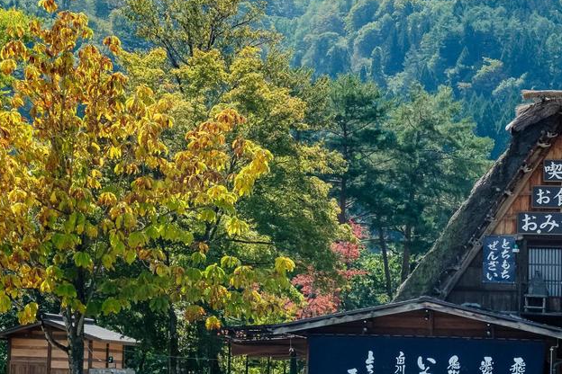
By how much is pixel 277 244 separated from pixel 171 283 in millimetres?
21245

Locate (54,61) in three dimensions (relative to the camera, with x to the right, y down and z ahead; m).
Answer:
(-5.72, -3.17, 33.54)

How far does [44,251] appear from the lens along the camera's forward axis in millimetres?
32655

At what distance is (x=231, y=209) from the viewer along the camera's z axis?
129ft

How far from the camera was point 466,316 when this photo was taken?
3270 cm

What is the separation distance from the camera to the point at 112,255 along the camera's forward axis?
3304 cm

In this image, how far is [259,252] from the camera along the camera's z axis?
1975 inches

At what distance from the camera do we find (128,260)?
3286 cm

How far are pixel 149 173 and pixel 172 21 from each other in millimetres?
21505

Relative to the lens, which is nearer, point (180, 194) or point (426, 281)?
point (180, 194)

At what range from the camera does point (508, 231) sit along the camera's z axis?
133 feet

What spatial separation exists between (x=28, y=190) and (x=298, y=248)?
80.7 feet

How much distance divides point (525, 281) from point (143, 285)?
12179 mm

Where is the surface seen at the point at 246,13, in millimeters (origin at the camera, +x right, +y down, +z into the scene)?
(-1728, -8717, 66997)

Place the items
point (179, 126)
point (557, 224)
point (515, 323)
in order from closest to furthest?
1. point (515, 323)
2. point (557, 224)
3. point (179, 126)

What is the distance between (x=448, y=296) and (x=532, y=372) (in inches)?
319

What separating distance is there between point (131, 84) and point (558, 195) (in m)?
20.3

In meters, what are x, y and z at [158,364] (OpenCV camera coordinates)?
(-4.91, 7.15, 54.17)

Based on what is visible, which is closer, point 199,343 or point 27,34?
point 27,34

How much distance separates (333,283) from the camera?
58909mm

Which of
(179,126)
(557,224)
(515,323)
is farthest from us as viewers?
(179,126)

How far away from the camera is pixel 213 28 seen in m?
63.5

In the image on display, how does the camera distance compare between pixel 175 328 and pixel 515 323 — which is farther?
pixel 175 328
